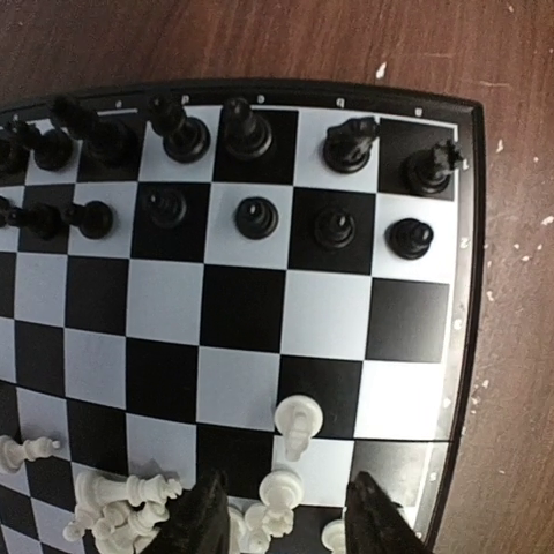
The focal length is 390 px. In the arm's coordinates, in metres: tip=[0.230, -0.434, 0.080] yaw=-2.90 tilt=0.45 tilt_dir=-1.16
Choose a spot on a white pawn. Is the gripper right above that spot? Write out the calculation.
White pawn: pixel (299, 414)
Where the gripper would land: (297, 434)
Error right in the image ≈ 0.001 m
Error up in the image ≈ 0.008 m
Image right, in the arm's axes = (cos(yaw), sin(yaw)) = (cos(-2.90), sin(-2.90)) = (-0.971, -0.239)
Image up, in the arm's axes = (-sin(yaw), cos(yaw)) = (0.239, -0.971)
Move = error right × image right + error up × image up = 0.001 × (-0.971, -0.239) + 0.008 × (0.239, -0.971) = (0.001, -0.008) m
Target = tip + move = (0.230, -0.434) + (0.001, -0.008) = (0.231, -0.442) m
Distance to move = √(0.001² + (-0.008)²) = 0.008 m
Lined up (within 0.02 m)? 0.008 < 0.02, so yes
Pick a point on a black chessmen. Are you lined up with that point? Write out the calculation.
Black chessmen: pixel (347, 144)
Where the gripper would land: (297, 434)
Error right in the image ≈ 0.018 m
Error up in the image ≈ 0.103 m
Image right, in the arm's axes = (cos(yaw), sin(yaw)) = (cos(-2.90), sin(-2.90)) = (-0.971, -0.239)
Image up, in the arm's axes = (-sin(yaw), cos(yaw)) = (0.239, -0.971)
Move = error right × image right + error up × image up = 0.018 × (-0.971, -0.239) + 0.103 × (0.239, -0.971) = (0.007, -0.104) m
Target = tip + move = (0.230, -0.434) + (0.007, -0.104) = (0.237, -0.538) m
Distance to move = √(0.007² + (-0.104)²) = 0.104 m
Lined up (within 0.02 m)? 0.104 ≥ 0.02, so no
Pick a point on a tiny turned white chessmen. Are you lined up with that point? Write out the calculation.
Tiny turned white chessmen: pixel (9, 455)
Where the gripper would land: (297, 434)
Error right in the image ≈ -0.134 m
Error up in the image ≈ -0.026 m
Image right, in the arm's axes = (cos(yaw), sin(yaw)) = (cos(-2.90), sin(-2.90)) = (-0.971, -0.239)
Image up, in the arm's axes = (-sin(yaw), cos(yaw)) = (0.239, -0.971)
Move = error right × image right + error up × image up = -0.134 × (-0.971, -0.239) + (-0.026) × (0.239, -0.971) = (0.124, 0.057) m
Target = tip + move = (0.230, -0.434) + (0.124, 0.057) = (0.354, -0.377) m
Distance to move = √(0.124² + 0.057²) = 0.136 m
Lined up (within 0.02 m)? 0.136 ≥ 0.02, so no
